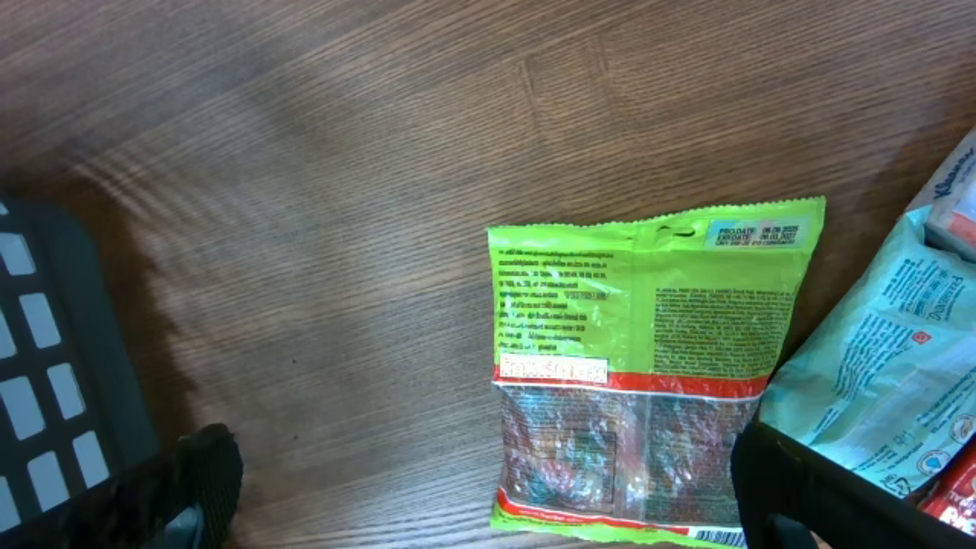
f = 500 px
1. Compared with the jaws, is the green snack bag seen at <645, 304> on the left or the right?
right
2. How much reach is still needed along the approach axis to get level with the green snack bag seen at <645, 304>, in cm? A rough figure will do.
12
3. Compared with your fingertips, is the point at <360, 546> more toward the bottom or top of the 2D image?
bottom
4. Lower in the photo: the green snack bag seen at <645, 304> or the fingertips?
the fingertips
